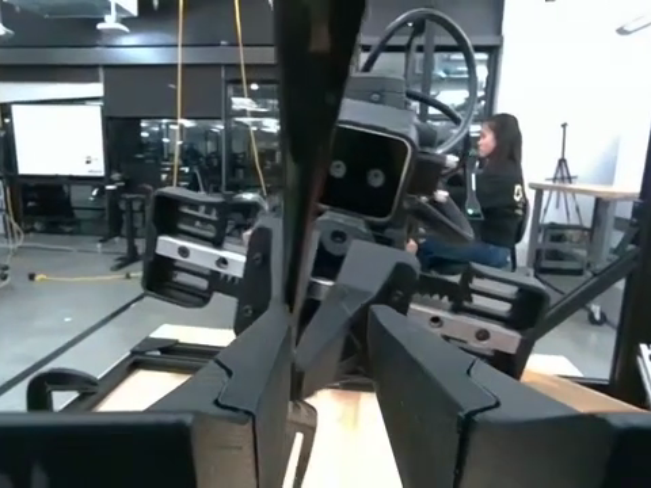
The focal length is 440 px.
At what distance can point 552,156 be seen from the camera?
4516 millimetres

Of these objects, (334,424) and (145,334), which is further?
(145,334)

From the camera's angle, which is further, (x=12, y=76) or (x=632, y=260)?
(x=12, y=76)

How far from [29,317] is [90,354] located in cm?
83.3

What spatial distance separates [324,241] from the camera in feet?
0.66

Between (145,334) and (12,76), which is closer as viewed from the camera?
(145,334)

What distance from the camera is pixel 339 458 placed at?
1.652 ft

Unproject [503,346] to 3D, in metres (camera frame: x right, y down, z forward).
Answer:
(0.076, 0.044, 0.195)

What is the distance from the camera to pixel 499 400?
0.06m

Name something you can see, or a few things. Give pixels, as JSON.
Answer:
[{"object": "fork", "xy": [311, 163]}]

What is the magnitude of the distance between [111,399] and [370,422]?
1.178 ft

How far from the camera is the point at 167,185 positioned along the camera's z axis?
3819 mm

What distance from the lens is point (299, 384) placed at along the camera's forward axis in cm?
12.3

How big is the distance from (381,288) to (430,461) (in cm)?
9.9

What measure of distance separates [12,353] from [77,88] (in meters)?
2.90

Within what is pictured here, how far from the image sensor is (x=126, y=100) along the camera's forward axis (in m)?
4.09

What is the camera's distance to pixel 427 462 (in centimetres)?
7.3

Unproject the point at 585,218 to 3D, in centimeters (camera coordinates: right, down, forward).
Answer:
(233.3, -22.6, 414.4)
